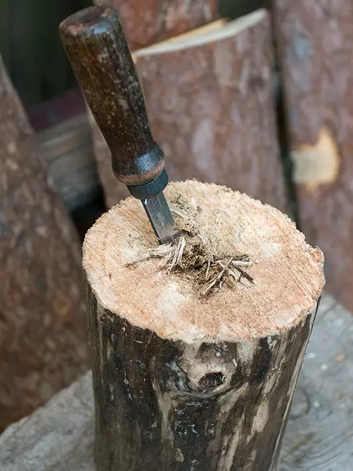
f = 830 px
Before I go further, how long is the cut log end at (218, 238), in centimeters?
17 cm.
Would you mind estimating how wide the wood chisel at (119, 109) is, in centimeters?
3 cm.
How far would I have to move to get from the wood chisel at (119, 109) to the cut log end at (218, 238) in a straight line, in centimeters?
13 cm.
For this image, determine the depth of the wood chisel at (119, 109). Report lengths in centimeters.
55 cm.
